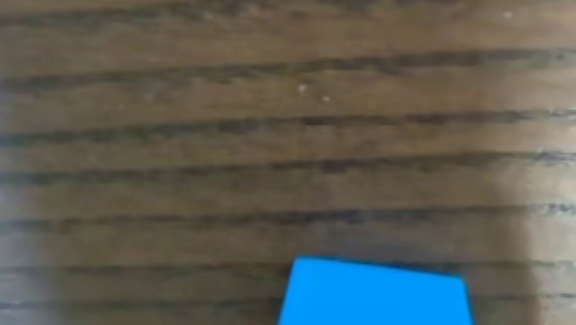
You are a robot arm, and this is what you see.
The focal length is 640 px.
Tell me the distance from the viewpoint to the point at (177, 108). Roughly is fine.
=> ~4 inches
What's the camera's distance to the point at (269, 177)? Roughly is fine.
=> ~4 inches
Please report the distance between the lens and the point at (79, 145). Roughly is fine.
=> ~4 inches
what depth is the point at (551, 222) at
Roughly is fine.
=> ~4 inches
Let me know the depth of the point at (304, 139). Roughly is fine.
=> ~4 inches
The point at (249, 139) — depth? Roughly is fine.
=> ~4 inches
